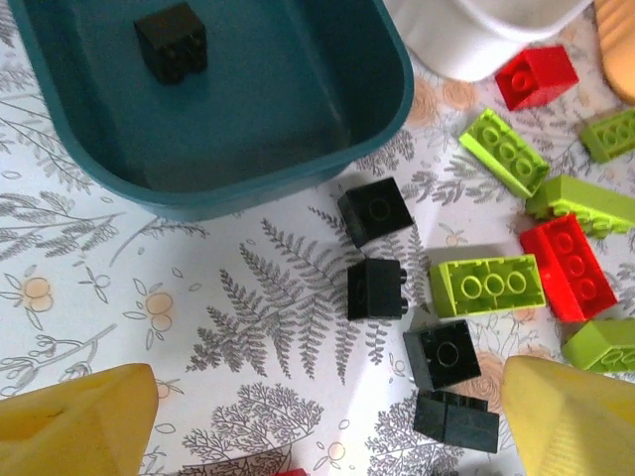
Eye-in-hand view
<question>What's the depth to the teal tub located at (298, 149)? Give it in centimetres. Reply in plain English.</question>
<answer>From where the picture was taken, the teal tub located at (298, 149) is about 23.7 centimetres away.</answer>
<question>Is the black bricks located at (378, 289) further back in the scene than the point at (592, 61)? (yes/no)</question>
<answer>No.</answer>
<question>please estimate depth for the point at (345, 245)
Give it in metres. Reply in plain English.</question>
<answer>The distance from the camera to the point at (345, 245) is 0.234 metres.</answer>
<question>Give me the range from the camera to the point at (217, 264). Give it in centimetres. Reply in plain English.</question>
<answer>From where the picture was taken, the point at (217, 264) is about 21.2 centimetres away.</answer>
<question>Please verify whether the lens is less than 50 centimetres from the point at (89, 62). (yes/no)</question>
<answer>Yes.</answer>
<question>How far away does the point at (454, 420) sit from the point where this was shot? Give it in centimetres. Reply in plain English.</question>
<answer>From the lens, the point at (454, 420) is about 19.1 centimetres away.</answer>
